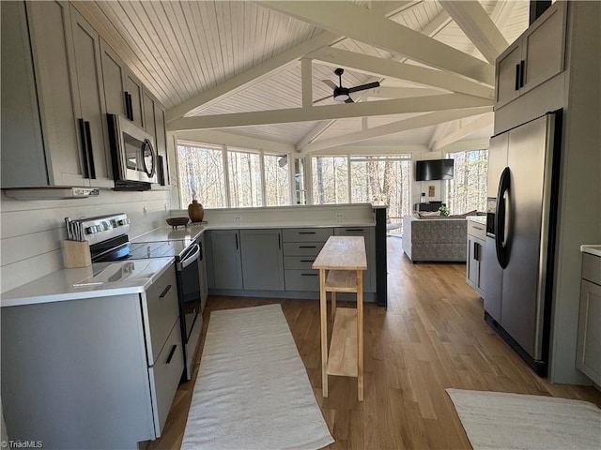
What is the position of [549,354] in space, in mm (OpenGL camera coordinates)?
(1644, -857, -1936)

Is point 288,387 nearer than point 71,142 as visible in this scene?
No

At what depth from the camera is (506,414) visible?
1.67m

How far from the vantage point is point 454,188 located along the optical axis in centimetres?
855

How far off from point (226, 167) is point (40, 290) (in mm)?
4725

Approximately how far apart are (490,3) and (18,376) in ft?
18.6

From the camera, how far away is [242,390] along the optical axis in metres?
1.93

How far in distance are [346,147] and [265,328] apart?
6842mm

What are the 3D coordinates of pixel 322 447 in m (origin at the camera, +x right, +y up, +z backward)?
(0.11, -1.13, -1.49)

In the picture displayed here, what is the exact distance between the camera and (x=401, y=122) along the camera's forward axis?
5523 mm

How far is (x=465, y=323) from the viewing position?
279 centimetres

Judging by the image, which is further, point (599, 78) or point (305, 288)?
point (305, 288)

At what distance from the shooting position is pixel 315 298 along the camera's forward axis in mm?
3525

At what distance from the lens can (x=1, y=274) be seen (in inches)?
52.5

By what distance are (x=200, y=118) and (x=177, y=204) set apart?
130cm

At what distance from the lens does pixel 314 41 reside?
3844mm

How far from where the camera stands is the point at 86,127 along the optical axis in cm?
160

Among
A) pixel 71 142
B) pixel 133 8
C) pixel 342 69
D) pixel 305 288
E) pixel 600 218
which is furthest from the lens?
pixel 342 69

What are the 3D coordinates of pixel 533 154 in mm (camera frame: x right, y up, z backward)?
(1538, 467, -1935)

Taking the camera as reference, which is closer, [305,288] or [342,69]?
[305,288]

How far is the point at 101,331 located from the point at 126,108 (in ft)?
5.32

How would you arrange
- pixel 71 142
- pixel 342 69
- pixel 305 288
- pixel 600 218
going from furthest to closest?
pixel 342 69 > pixel 305 288 > pixel 600 218 > pixel 71 142

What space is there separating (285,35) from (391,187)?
617 centimetres
